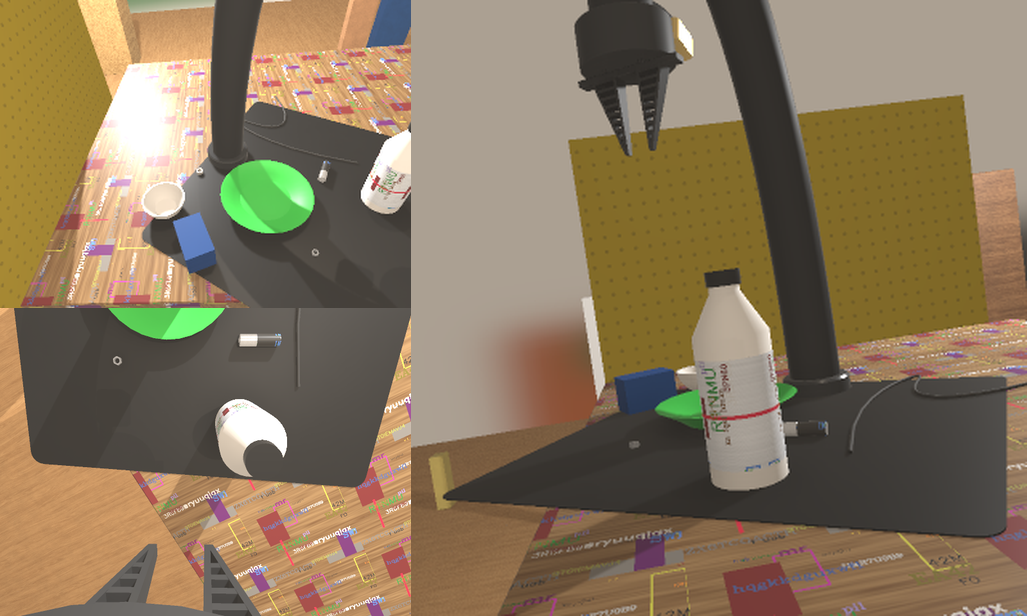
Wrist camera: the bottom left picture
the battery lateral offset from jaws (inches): right: 3.0
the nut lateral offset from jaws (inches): left: 4.2
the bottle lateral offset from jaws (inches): right: 1.9
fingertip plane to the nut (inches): 10.9
